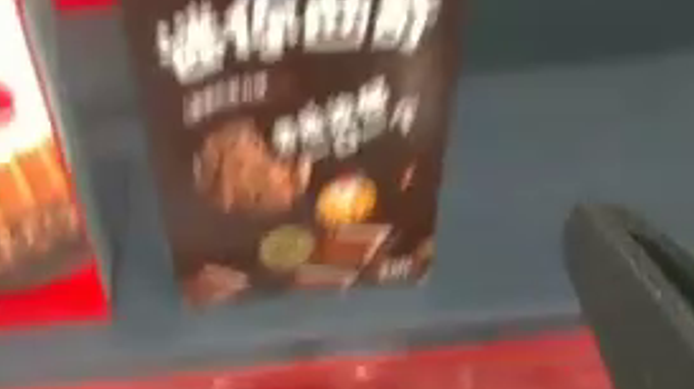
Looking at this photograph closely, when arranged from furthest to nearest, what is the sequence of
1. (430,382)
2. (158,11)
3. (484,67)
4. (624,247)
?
(484,67)
(430,382)
(158,11)
(624,247)

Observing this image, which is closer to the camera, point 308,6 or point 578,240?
point 578,240

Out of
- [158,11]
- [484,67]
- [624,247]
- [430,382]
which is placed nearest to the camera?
[624,247]

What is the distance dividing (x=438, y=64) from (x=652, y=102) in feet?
0.550

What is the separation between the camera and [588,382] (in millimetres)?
302

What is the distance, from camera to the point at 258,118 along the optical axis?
249 mm

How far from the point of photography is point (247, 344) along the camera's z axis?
28.9 cm

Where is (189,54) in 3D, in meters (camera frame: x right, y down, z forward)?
(-0.044, -0.039, 0.232)

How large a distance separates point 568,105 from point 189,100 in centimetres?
19.8

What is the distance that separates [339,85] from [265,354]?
9.9 cm

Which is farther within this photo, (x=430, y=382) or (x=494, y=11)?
(x=494, y=11)

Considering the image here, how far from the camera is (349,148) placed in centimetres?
26.3

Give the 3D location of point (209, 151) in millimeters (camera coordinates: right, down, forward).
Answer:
(-42, -13, 254)

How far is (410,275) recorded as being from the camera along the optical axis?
30.6 cm

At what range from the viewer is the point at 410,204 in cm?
28.3

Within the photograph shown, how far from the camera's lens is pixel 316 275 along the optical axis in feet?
0.973

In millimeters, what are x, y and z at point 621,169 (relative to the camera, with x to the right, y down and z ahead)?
(105, -9, 355)

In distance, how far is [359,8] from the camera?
23.3 cm

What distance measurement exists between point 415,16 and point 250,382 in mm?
131

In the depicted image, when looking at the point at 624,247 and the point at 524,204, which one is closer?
the point at 624,247

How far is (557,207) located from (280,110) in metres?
0.136

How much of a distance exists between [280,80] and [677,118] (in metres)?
0.203

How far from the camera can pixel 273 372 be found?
0.933 feet
